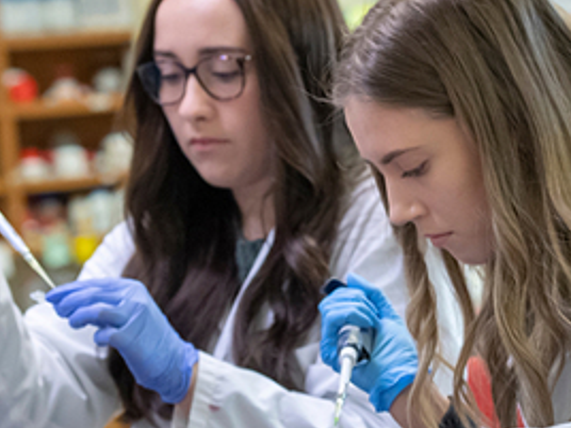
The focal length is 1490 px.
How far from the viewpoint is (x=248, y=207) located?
1.97 metres

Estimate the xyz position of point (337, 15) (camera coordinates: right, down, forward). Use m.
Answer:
(0.07, -0.25, 1.89)

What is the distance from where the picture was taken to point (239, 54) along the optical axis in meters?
1.83

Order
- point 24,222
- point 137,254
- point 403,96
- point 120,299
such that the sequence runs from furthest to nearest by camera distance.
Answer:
point 24,222
point 137,254
point 120,299
point 403,96

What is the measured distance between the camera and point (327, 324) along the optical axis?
1.48 m

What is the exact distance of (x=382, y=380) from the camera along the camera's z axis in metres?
1.49

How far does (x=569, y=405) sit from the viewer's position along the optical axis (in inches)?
52.8

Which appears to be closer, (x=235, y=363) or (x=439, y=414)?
(x=439, y=414)

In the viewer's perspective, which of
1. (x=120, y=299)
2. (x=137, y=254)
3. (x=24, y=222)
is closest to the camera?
(x=120, y=299)

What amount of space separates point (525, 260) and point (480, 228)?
8 cm

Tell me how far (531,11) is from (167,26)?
665mm

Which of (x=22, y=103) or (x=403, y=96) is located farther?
(x=22, y=103)

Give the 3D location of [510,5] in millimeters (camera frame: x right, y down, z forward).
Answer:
(194, -181, 1294)

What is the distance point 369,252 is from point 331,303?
0.31 meters

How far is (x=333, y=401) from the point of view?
171cm

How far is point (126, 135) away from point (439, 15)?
0.88m

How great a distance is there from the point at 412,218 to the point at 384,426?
17.0 inches

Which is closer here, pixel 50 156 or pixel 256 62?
pixel 256 62

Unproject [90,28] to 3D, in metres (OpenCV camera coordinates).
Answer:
(-0.69, -0.65, 5.25)

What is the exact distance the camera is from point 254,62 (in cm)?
183

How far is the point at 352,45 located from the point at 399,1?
0.06 metres

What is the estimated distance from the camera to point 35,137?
18.3 feet

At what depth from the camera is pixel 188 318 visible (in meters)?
1.92
